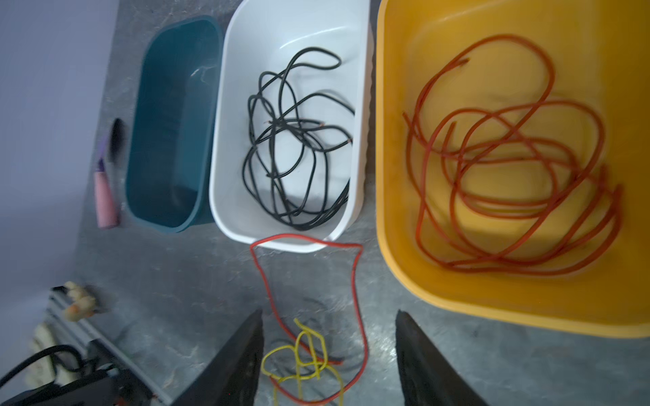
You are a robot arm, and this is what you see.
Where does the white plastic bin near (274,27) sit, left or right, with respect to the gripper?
left

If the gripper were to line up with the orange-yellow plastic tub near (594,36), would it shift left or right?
right

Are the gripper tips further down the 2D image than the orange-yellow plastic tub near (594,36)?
yes

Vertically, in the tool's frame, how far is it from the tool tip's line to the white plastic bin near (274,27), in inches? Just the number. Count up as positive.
+5.2

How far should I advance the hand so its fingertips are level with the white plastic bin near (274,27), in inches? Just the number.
10.2

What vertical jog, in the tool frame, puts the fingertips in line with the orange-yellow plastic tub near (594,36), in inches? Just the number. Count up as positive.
+4.4

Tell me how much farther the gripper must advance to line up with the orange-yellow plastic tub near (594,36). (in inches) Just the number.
5.4

